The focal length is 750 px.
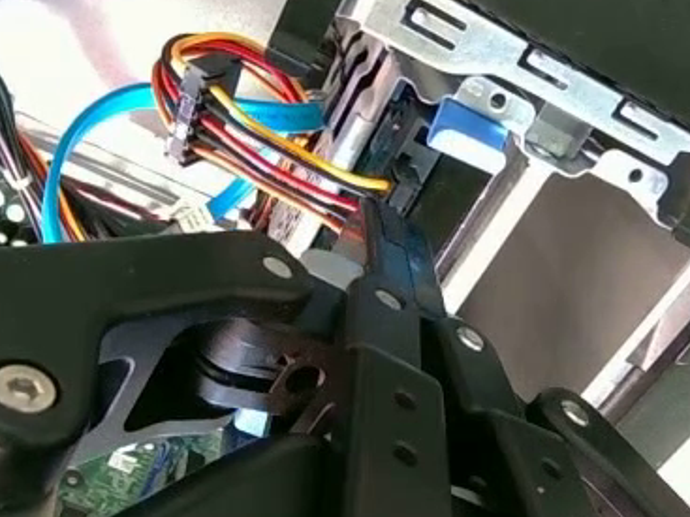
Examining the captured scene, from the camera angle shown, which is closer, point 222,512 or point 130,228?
point 222,512

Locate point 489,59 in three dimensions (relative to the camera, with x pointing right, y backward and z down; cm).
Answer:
(2.7, -14.2, -3.7)

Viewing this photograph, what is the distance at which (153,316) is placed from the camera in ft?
0.299

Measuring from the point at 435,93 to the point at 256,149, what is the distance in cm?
4.0

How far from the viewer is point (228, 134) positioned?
0.535ft

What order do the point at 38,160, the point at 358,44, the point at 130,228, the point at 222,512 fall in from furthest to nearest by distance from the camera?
the point at 130,228 > the point at 38,160 > the point at 358,44 > the point at 222,512

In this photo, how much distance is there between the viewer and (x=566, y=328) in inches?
9.51

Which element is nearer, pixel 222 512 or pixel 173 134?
pixel 222 512

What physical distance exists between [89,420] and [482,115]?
114mm

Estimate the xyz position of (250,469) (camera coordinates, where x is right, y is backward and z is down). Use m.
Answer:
(-0.010, -0.080, 0.023)

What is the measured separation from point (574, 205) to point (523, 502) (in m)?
0.201

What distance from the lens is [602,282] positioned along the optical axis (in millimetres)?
231

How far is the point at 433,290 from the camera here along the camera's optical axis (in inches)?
5.52

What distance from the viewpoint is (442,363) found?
0.118 m

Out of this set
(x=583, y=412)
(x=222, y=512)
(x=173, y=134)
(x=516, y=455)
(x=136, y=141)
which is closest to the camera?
(x=222, y=512)

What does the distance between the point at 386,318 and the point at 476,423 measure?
0.083 feet

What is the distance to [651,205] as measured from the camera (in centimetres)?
16.9

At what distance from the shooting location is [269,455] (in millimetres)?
83

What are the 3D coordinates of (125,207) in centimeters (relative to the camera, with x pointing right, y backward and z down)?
(-9.7, -32.9, -2.2)

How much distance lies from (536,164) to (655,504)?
0.085 m

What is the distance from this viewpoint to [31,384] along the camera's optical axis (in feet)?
0.233

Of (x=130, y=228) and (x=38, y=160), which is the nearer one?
(x=38, y=160)

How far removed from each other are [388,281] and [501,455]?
0.046 meters
